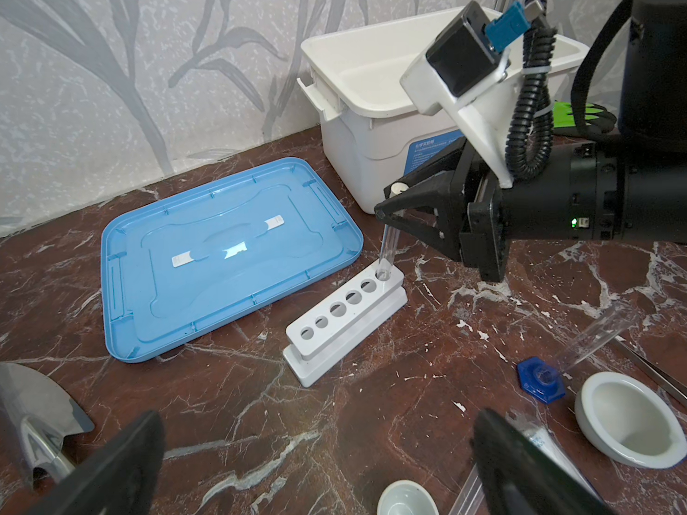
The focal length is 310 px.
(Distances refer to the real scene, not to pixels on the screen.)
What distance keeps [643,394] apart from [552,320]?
9.7 centimetres

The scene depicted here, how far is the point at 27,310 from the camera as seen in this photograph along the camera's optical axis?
37.8 cm

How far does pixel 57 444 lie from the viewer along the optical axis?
0.270 m

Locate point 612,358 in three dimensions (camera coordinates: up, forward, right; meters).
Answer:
(-0.099, 0.357, 0.281)

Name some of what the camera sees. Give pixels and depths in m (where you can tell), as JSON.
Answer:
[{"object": "brown marble desk", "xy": [241, 407], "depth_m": 0.317}, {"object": "clear test tube", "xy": [385, 254]}, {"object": "white plastic tub", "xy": [360, 131], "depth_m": 0.377}, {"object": "white six-hole plastic rack", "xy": [340, 326], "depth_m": 0.317}]

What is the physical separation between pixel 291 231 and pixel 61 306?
314mm

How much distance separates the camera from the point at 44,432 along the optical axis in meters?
0.276

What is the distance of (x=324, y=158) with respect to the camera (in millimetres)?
574

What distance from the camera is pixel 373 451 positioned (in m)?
0.298

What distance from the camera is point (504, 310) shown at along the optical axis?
39.0cm

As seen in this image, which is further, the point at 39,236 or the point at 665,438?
the point at 39,236

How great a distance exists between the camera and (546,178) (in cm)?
19.7

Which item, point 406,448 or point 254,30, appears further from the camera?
point 254,30

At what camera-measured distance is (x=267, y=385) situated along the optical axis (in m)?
0.330

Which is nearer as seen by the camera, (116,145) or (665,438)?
(665,438)

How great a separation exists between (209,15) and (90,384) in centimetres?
51.0

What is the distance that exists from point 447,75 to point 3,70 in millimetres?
565

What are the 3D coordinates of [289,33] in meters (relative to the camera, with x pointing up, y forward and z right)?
(0.376, 0.546, -0.099)
